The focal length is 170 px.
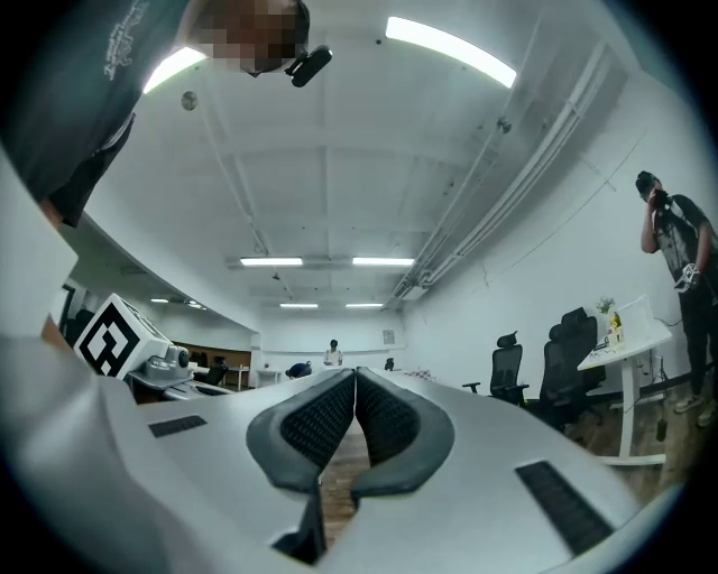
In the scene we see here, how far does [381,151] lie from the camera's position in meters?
2.173

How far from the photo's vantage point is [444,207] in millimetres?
3043

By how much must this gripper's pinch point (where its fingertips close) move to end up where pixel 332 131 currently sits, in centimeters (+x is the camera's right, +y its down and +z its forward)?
(-32.6, -221.3, 177.2)

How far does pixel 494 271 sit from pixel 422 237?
1.776 metres

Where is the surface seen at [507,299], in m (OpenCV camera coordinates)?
(2.451, 0.227, 2.214)

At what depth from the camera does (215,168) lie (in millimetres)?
2028

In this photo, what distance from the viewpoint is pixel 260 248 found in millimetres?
3701

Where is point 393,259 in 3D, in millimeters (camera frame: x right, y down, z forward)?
(697, -502, 3156)

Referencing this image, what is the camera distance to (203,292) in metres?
3.302

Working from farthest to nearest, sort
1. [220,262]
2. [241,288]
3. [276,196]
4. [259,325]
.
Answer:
[259,325], [241,288], [220,262], [276,196]

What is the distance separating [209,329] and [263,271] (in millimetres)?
3315

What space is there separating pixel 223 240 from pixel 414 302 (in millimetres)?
5927

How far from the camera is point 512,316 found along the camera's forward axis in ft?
6.910

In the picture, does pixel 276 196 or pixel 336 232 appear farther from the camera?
pixel 336 232

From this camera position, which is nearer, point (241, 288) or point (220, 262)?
point (220, 262)

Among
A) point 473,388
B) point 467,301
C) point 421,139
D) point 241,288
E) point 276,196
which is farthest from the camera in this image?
point 241,288

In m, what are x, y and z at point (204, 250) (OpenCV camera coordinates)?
(-3.747, -0.875, 3.324)

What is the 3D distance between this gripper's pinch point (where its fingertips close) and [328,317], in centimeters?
627.4

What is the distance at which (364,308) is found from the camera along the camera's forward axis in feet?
21.189

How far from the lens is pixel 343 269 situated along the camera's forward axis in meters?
4.375

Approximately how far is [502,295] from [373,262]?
7.786ft

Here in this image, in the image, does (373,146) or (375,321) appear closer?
(373,146)

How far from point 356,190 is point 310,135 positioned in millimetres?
1165

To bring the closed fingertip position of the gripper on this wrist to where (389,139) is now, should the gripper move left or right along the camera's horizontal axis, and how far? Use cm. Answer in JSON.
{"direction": "right", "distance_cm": 49.3}

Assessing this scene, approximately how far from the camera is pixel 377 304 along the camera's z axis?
18.257ft

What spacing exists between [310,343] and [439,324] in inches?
167.96

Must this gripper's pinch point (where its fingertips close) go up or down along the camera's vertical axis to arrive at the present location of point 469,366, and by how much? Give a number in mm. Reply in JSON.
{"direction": "down", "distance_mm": 1607}
